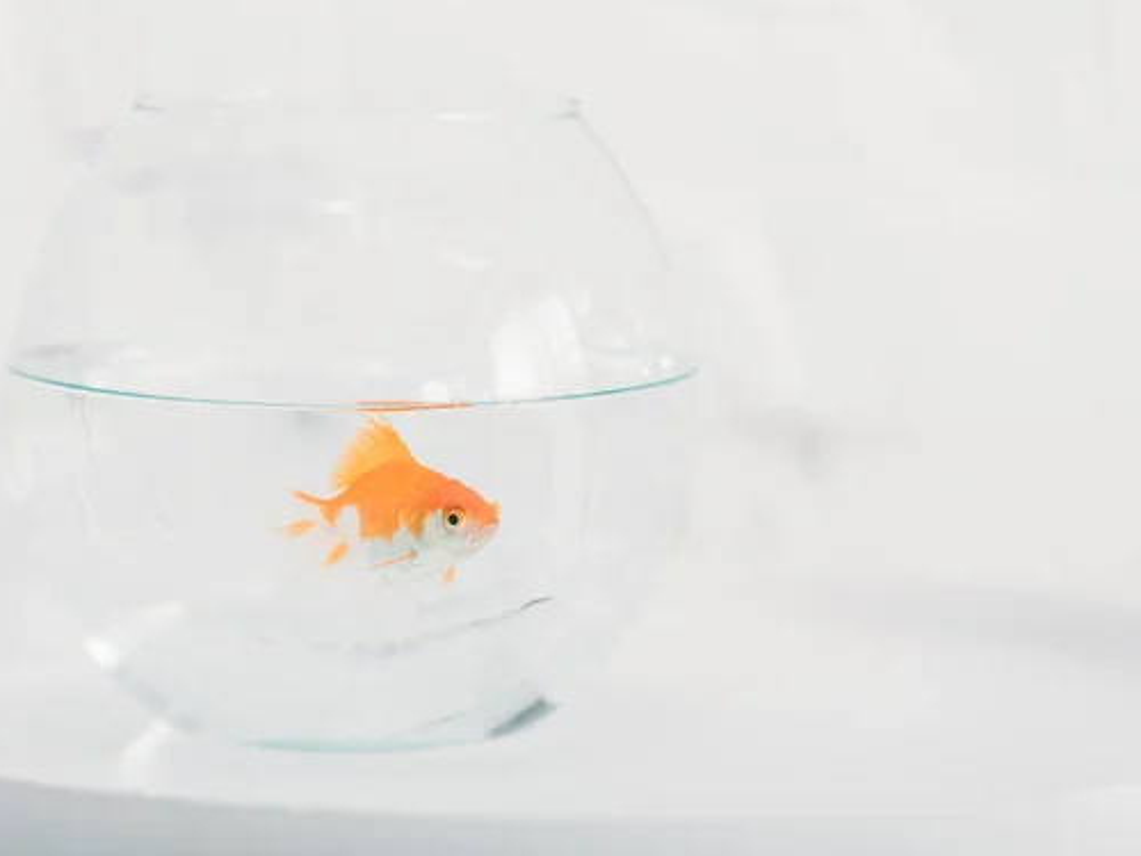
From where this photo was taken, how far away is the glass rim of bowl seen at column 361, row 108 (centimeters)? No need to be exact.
113 centimeters

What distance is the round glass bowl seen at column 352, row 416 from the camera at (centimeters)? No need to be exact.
116 centimeters

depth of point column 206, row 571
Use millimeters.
1093 millimeters

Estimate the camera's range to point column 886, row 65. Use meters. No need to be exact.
1.40 meters

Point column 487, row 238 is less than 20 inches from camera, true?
no

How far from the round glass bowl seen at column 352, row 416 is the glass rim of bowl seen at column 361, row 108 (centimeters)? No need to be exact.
12 centimeters

